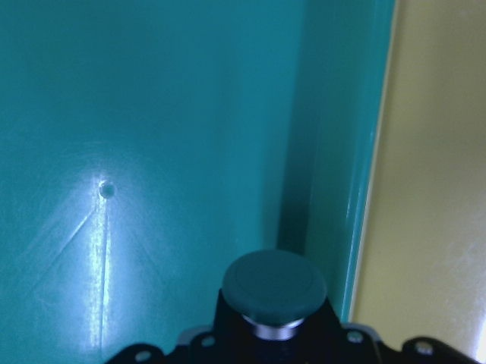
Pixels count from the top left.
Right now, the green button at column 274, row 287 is 3 cm from the gripper tips.
